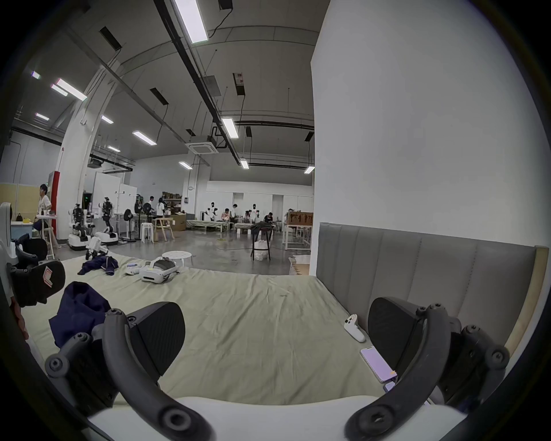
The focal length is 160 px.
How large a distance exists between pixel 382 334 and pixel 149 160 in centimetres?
1041.2

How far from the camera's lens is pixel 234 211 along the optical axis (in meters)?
7.235

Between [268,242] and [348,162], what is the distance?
2.597 m

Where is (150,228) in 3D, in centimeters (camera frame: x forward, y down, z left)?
(375.3, 22.4, 355.7)

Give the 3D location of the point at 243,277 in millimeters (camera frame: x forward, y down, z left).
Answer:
(994, 361, 207)

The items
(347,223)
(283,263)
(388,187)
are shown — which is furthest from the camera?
(283,263)

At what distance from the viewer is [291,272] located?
2504mm

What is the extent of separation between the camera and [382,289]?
408 millimetres

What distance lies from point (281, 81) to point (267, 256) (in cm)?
532.0

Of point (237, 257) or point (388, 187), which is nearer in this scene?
point (388, 187)

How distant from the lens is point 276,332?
0.481 meters

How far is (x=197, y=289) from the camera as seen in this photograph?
737 millimetres

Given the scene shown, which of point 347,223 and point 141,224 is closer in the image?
point 347,223

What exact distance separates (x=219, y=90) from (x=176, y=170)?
15.471ft

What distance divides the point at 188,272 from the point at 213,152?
5848 mm

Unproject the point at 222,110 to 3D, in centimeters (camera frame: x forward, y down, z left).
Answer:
(528.4, -434.6, 210.2)

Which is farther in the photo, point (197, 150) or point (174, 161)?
point (174, 161)

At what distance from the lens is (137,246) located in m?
3.006

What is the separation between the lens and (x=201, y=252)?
339.9 centimetres

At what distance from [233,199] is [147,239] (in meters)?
4.219

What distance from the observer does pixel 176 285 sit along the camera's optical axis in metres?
0.733

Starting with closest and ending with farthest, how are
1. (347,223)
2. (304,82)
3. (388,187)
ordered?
1. (388,187)
2. (347,223)
3. (304,82)

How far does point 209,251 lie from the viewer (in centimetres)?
361.7
